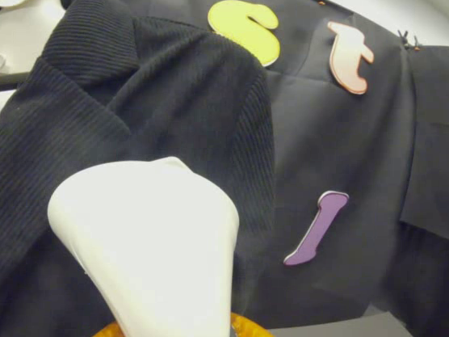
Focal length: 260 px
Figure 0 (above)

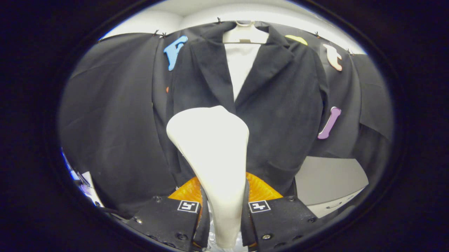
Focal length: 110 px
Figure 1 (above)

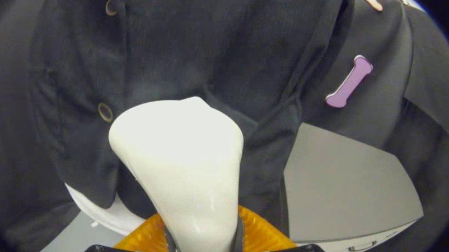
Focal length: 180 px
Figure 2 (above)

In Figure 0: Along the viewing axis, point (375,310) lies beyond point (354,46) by 18.0 centimeters.
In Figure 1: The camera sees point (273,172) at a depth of 22.1 centimeters.
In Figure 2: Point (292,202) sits 19.0 centimeters from the camera.
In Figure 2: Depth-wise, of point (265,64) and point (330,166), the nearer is point (265,64).
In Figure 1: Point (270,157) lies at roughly 21.6 centimeters from the camera.
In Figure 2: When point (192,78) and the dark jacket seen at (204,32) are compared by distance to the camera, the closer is the dark jacket seen at (204,32).
